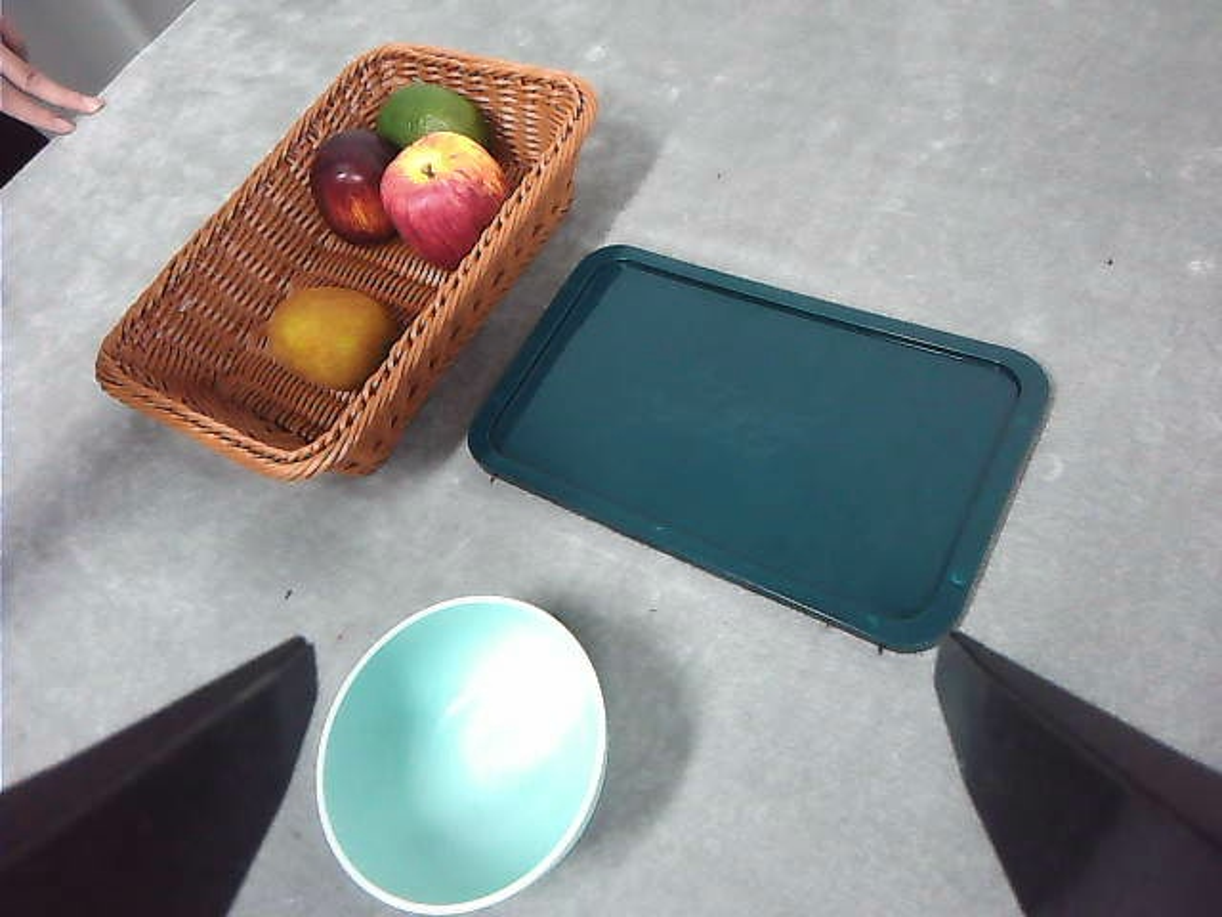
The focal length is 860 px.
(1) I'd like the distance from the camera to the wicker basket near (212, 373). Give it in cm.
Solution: Approx. 54.1 centimeters
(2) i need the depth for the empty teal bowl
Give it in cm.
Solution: Approx. 39.7 centimeters
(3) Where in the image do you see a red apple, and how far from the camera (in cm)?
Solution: (443, 191), 47.8 centimeters
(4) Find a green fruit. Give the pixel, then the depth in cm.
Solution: (430, 113), 53.1 centimeters
